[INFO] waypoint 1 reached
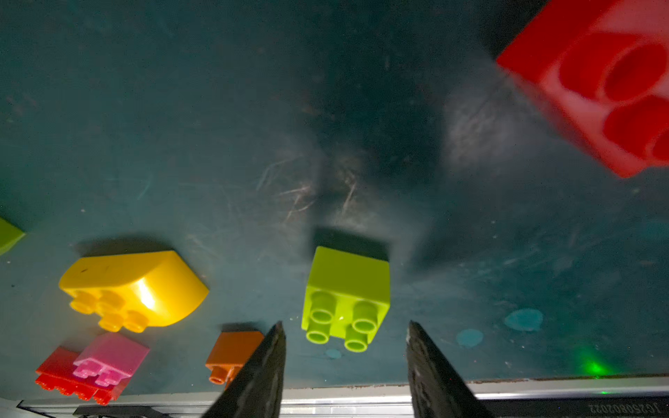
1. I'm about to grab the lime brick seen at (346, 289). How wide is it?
The breadth of the lime brick seen at (346, 289) is about 1.2 inches.
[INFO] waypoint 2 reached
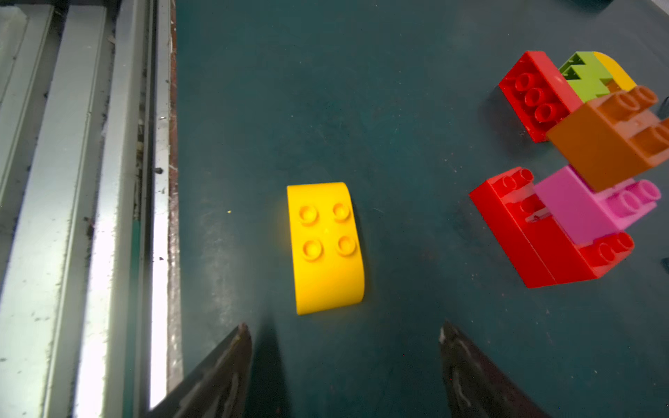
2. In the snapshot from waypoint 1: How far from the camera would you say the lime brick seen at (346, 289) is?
Relative to the camera, the lime brick seen at (346, 289) sits at a depth of 3.3 inches.
